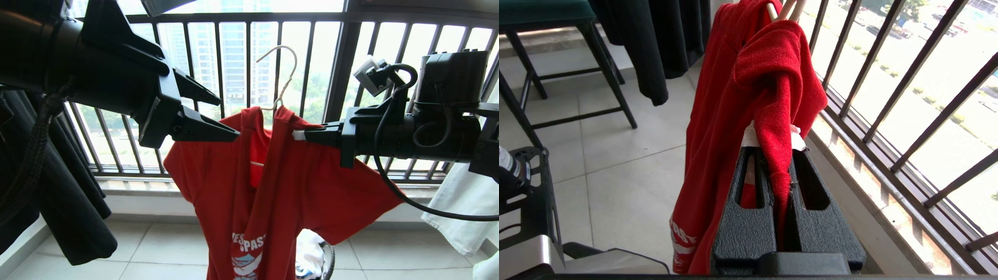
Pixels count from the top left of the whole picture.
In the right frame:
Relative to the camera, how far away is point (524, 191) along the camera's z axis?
537mm

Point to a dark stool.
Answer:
[576, 73]
